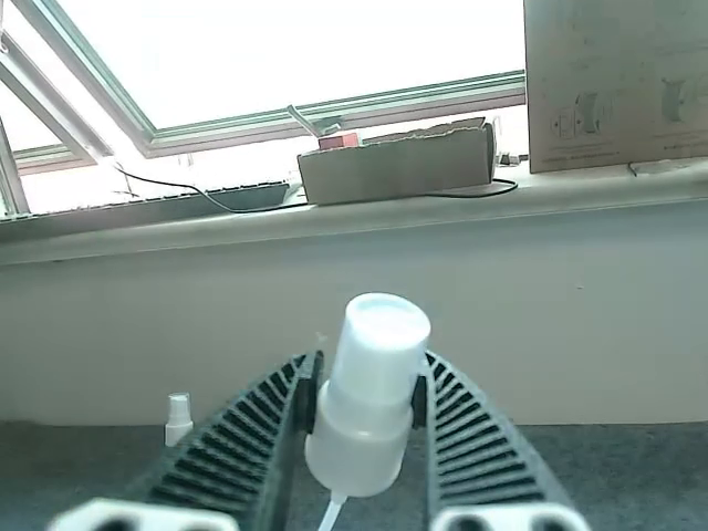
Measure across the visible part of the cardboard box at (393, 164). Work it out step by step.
True span ≈ 18.4 cm
Endpoints: (302, 180), (494, 148)
Span in pixels = √((494 - 302)² + (180 - 148)²) = 195 px
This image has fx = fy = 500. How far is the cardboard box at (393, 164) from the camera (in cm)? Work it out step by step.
Distance = focal length × true span / span in pixels = 500 × 18.4 / 195 = 47.2 cm
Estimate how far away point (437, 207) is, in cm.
45.3
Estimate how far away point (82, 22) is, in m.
0.718
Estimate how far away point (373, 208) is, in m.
0.466
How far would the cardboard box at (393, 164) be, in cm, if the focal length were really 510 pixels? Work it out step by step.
Distance = focal length × true span / span in pixels = 510 × 18.4 / 195 = 48.1 cm
